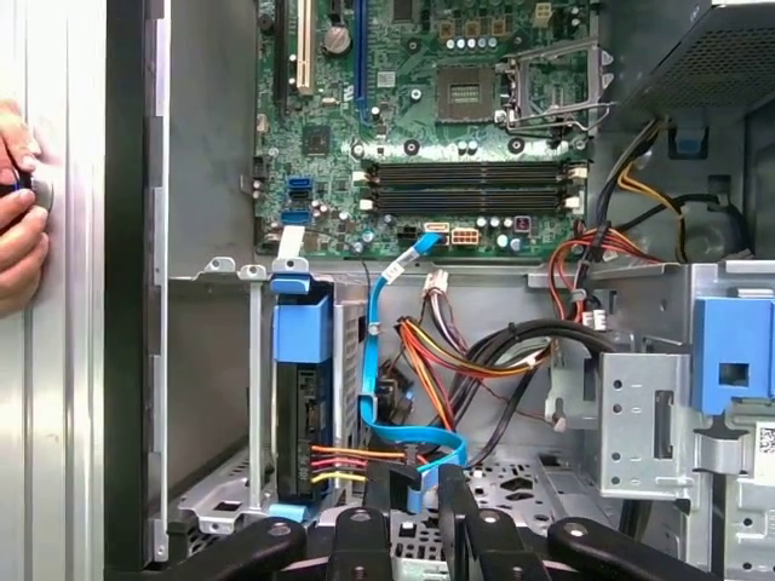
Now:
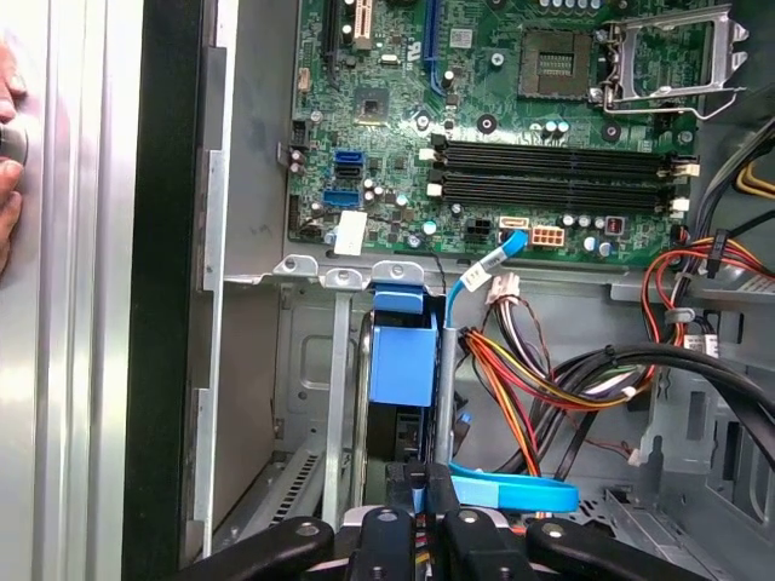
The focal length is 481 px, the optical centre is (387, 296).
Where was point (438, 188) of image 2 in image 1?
[370, 202]
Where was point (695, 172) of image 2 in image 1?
[583, 174]
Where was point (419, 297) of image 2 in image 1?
[304, 281]
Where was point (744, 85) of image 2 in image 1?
[614, 100]
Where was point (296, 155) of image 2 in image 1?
[256, 184]
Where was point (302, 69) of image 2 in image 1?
[259, 115]
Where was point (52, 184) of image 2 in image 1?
[72, 221]
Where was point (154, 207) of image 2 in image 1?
[117, 229]
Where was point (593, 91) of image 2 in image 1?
[498, 113]
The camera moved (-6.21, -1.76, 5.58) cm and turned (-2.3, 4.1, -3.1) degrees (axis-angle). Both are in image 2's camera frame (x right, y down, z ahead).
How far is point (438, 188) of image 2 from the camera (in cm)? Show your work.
Same point in image 1: (370, 202)
Lens distortion: small
Without the rotation = (370, 202) rotated by (2.3, -4.1, 3.1) degrees = (341, 180)
Parallax in x = 341 − 438 = -97 px
Pixels from centre = 341 − 387 = -46 px
Depth = (focal length × move right − pixels from centre × move ahead) ÷ parallax = (481 × (-6.21) − (-46) × 5.58) ÷ (-97) = (-2987.01 − (-256.68)) ÷ (-97) = -2730.33 ÷ (-97) = 28.1 cm
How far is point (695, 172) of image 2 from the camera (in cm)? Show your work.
Same point in image 1: (583, 174)
Lens distortion: small
Without the rotation = (583, 174) rotated by (2.3, -4.1, 3.1) degrees = (552, 167)
Parallax in x = 552 − 695 = -143 px
Pixels from centre = 552 − 387 = 165 px
Depth = (focal length × move right − pixels from centre × move ahead) ÷ parallax = (481 × (-6.21) − 165 × 5.58) ÷ (-143) = (-2987.01 − 920.7) ÷ (-143) = -3907.71 ÷ (-143) = 27.3 cm
